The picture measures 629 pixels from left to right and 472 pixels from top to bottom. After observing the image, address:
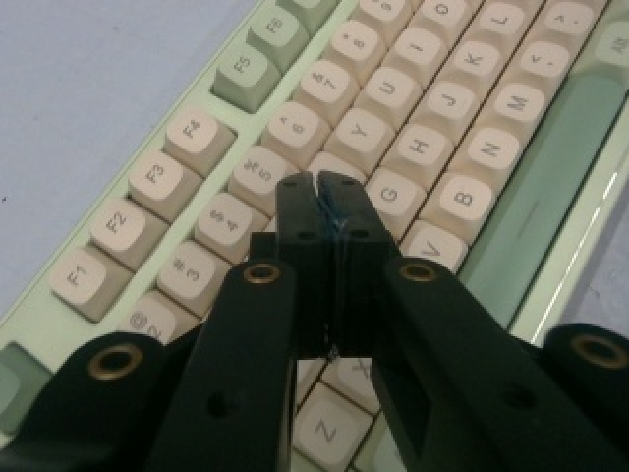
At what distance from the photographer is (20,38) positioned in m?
0.214

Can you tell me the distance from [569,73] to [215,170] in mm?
121

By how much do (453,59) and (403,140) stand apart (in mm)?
35

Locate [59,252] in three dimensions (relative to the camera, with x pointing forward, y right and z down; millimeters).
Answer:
(131, -81, 5)

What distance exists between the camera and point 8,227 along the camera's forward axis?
0.175 meters

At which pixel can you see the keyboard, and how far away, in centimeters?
(466,126), 14.0 centimeters

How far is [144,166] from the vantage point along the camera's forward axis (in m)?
0.131

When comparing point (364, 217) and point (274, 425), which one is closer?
point (274, 425)

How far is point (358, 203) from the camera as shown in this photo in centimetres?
9.8

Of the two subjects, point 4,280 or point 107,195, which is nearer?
point 107,195

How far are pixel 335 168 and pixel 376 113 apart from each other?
25 mm

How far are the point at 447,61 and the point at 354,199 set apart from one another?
0.258ft

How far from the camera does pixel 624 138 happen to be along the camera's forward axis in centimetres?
13.8

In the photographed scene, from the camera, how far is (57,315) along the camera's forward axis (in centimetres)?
12.7

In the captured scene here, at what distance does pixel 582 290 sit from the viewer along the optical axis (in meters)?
0.143

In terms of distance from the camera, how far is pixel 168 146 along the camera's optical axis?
13.5 centimetres

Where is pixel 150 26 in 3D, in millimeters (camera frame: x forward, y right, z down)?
(207, -81, -104)

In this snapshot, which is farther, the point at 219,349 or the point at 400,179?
the point at 400,179
